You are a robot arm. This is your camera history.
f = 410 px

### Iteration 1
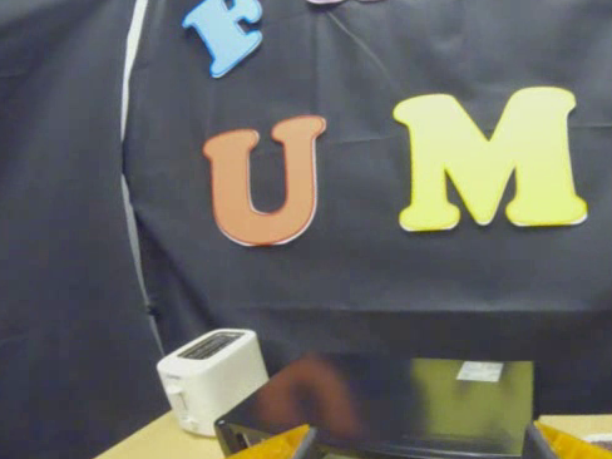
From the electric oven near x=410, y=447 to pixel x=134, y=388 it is 83.2 cm.
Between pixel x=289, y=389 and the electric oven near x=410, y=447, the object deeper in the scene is pixel x=289, y=389.

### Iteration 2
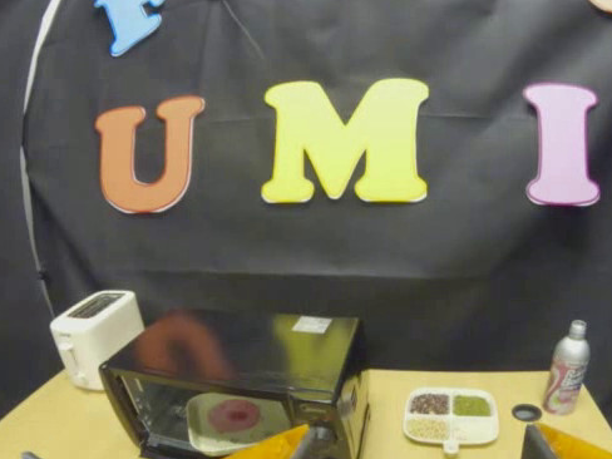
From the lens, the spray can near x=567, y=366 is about 52.0 cm away.
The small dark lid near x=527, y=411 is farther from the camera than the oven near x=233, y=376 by 11.1 cm.
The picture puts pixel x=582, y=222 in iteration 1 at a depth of 58.2 cm.
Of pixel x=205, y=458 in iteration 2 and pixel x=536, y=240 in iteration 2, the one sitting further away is pixel x=536, y=240 in iteration 2.
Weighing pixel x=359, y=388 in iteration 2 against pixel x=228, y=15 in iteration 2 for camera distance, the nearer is pixel x=359, y=388 in iteration 2.
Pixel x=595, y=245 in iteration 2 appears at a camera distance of 68.1 cm.
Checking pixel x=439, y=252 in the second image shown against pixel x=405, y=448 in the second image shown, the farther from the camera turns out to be pixel x=439, y=252 in the second image shown.
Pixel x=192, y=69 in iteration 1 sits 88.0 cm from the camera.
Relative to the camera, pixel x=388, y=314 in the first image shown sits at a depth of 72.3 cm.
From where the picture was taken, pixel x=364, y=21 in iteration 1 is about 74.8 cm away.
